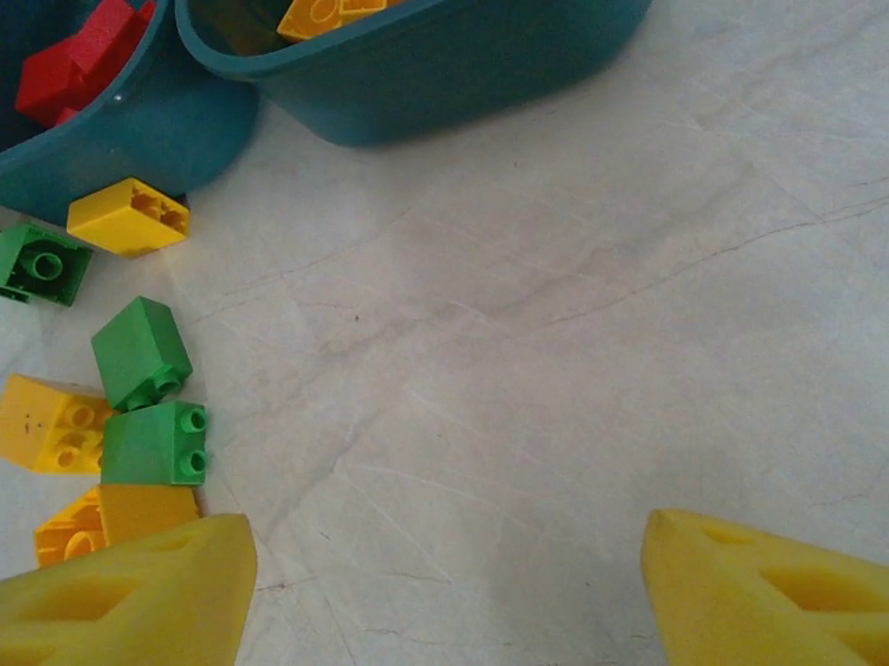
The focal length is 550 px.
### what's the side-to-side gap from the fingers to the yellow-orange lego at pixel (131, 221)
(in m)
0.133 to the left

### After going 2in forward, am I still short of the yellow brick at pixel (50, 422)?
yep

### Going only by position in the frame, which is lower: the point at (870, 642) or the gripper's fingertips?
the point at (870, 642)

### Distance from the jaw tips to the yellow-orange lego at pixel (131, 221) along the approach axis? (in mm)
160

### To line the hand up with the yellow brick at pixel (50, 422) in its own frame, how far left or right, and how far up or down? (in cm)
14.9 to the left and 4.8 down

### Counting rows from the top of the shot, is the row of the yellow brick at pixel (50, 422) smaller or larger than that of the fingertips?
smaller

